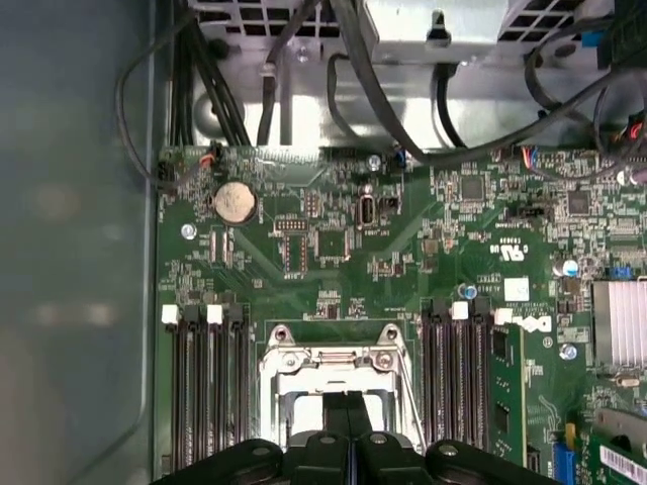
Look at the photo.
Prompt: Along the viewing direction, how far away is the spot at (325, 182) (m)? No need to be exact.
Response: Approx. 0.21 meters.

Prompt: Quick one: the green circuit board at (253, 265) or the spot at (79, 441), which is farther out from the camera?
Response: The green circuit board at (253, 265).

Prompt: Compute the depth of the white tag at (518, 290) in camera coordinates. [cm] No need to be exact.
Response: Approx. 21 centimeters.

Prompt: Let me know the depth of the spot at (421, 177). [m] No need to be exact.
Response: Approx. 0.21 meters.

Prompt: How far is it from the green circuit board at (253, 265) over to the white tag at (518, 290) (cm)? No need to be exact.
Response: Approx. 14 centimeters.

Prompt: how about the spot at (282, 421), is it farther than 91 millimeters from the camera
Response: Yes.

